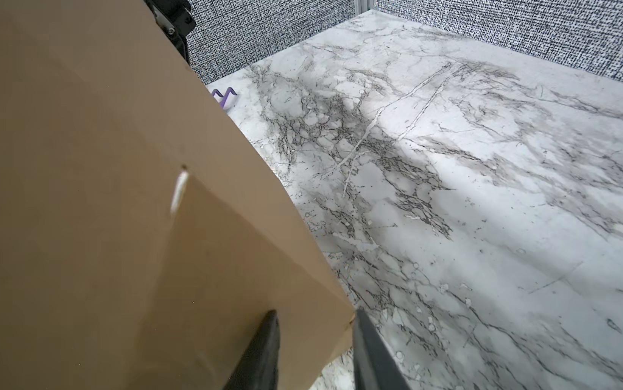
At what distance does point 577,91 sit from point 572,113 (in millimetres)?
46

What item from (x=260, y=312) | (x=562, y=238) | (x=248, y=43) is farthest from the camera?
(x=248, y=43)

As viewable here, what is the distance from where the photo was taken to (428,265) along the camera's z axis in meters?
0.232

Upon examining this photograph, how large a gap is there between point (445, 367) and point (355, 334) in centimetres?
14.7

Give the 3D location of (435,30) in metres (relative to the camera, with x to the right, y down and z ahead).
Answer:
(0.252, -0.314, 0.492)

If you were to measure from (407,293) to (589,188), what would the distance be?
203mm

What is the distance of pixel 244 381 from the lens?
66 mm

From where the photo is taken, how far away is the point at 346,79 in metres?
0.455

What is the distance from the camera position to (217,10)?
555 millimetres

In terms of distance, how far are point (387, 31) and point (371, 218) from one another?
0.458 m

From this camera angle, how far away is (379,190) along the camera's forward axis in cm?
29.2

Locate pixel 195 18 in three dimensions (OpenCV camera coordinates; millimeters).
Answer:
(-256, -365, 546)

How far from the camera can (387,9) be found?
636 mm

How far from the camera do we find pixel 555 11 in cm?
35.9

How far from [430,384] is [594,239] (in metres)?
0.181

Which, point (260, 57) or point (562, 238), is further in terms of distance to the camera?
point (260, 57)

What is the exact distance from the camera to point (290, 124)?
1.339 ft

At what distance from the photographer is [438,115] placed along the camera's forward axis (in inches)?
13.57

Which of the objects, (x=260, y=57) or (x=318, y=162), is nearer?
(x=318, y=162)

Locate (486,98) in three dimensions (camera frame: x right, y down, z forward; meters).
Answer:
(0.244, -0.127, 0.342)

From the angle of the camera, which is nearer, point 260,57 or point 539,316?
point 539,316

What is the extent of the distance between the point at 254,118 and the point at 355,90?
0.181 m

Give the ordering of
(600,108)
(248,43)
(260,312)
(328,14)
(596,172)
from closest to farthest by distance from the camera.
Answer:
(260,312)
(596,172)
(600,108)
(248,43)
(328,14)
